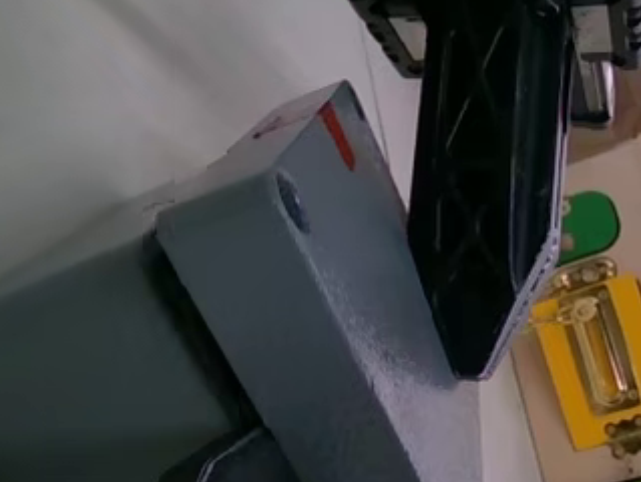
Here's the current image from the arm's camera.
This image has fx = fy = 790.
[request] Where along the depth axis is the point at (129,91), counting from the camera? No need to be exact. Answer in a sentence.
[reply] The distance between the camera and the point at (129,91) comes out to 18 cm.
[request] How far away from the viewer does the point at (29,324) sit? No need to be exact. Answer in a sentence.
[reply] Along the camera's viewing axis, the point at (29,324) is 10 cm out.
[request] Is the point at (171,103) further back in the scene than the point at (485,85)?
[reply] yes
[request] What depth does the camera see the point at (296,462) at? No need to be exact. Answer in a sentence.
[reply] The camera is separated from the point at (296,462) by 9 cm.
